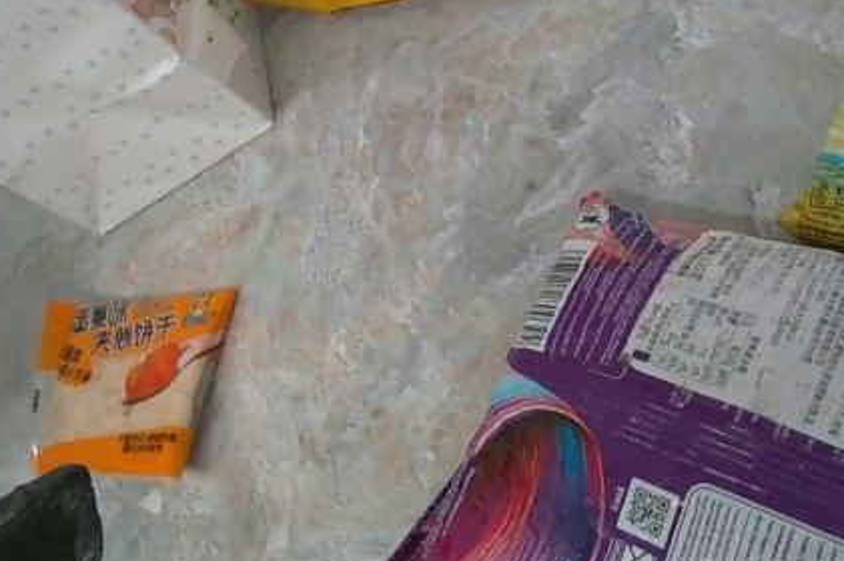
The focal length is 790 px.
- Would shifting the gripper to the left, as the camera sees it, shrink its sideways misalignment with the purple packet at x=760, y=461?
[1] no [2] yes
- [1]
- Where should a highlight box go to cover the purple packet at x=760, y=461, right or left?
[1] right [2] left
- [1]
